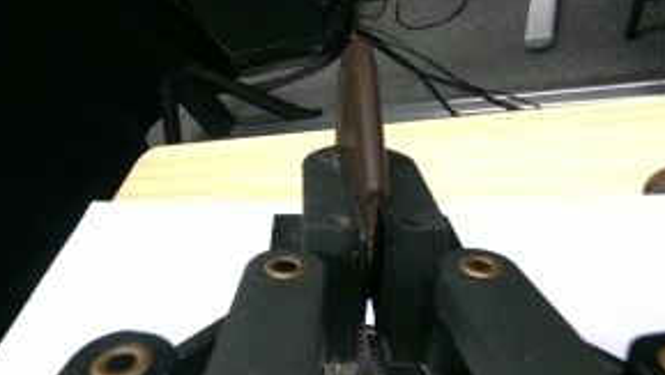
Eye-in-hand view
Operator: I need the actual distance from the spot at pixel <102, 222> to the spot at pixel <514, 150>, not the on-screen one.
Robot: About 410 millimeters
Operator: Compute the depth of the spot at pixel <169, 54> in camera coordinates.
Robot: About 1404 millimeters
Operator: Estimate how far from the lens the spot at pixel <102, 222> is.
Robot: About 521 millimeters
Operator: So how much further back is the spot at pixel <514, 150> than the spot at pixel <251, 325>, then?
Robot: About 318 millimeters
